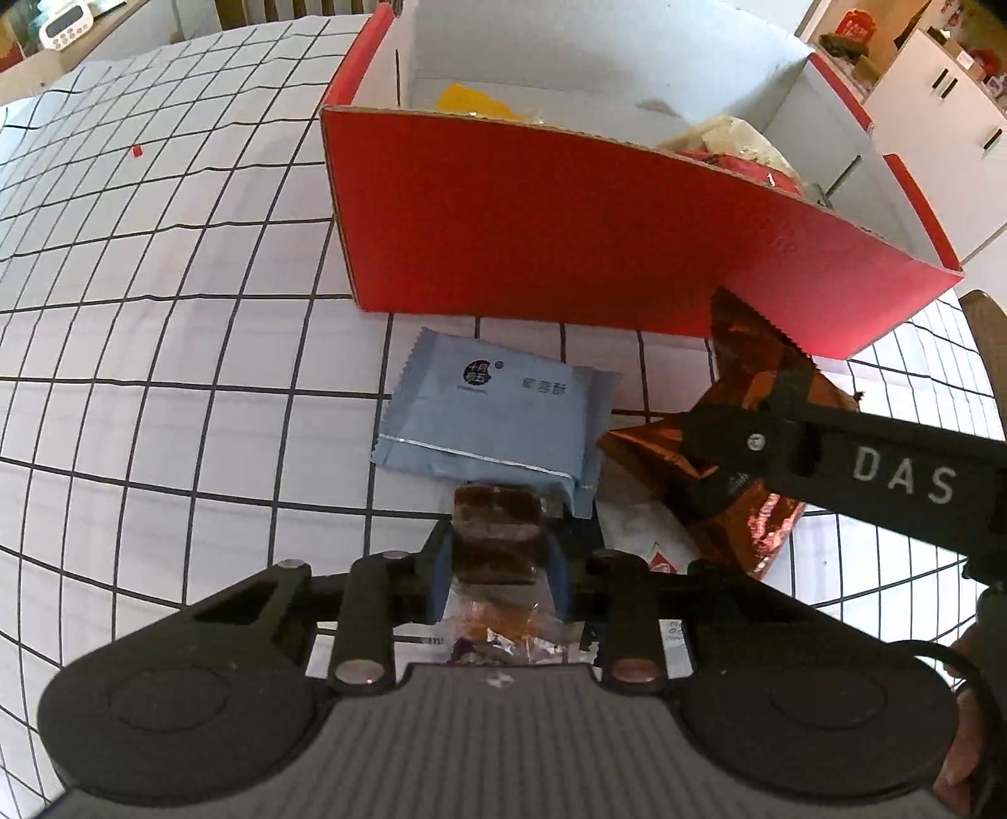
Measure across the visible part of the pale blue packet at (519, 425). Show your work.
True span ~ 7.9 cm
Endpoints: (394, 395), (594, 444)
Span in the image = sqrt((594 - 394)**2 + (444 - 395)**2) = 206 px
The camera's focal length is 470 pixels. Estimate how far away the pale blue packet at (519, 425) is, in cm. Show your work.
Depth = focal length * true span / span in the image = 470 * 7.9 / 206 = 18.0 cm
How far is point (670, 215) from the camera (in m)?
0.130
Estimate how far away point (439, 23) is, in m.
0.219
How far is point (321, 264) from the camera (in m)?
0.204
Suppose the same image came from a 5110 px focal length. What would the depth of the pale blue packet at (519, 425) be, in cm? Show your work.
Depth = focal length * true span / span in the image = 5110 * 7.9 / 206 = 196.0 cm
